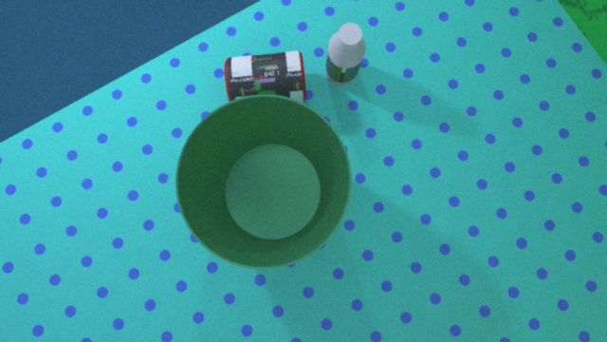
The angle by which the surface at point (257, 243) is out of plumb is 15 deg.
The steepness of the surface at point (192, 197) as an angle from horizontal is 82 deg.
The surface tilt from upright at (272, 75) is 77 deg.
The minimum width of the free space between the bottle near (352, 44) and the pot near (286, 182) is 4 inches.
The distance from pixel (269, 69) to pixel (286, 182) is 6 inches.
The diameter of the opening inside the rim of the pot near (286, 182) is 8 inches.
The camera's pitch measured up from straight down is 9 deg.
